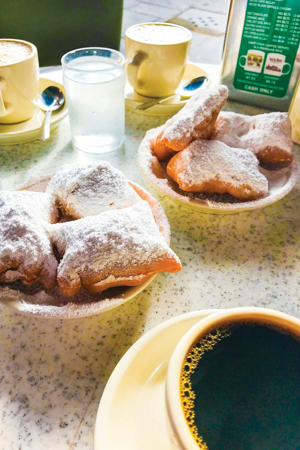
How far away does the drinking glass @ (95, 98) sit from the point where this was shot in centimeters?
Answer: 56.4
What's the depth of the sugar-dusted pastry @ (111, 249) in this frame in centimeters?
Answer: 42.3
Estimate the distance from the camera to the cup of coffee with foam @ (156, 57). Use centimeters.
Answer: 62.3
Tell me the distance from the viewpoint to the metal spoon @ (179, 91). Use centimeters.
Answer: 68.2
Camera distance of the white saucer @ (169, 104) in centimeters?
Answer: 64.9
How distant is the sugar-dusted pastry @ (111, 249) from the white saucer @ (169, 104) in centimeters?
Answer: 28.4
Which is at less depth: the spot at pixel (14, 360) or the spot at pixel (261, 223)?
Answer: spot at pixel (14, 360)
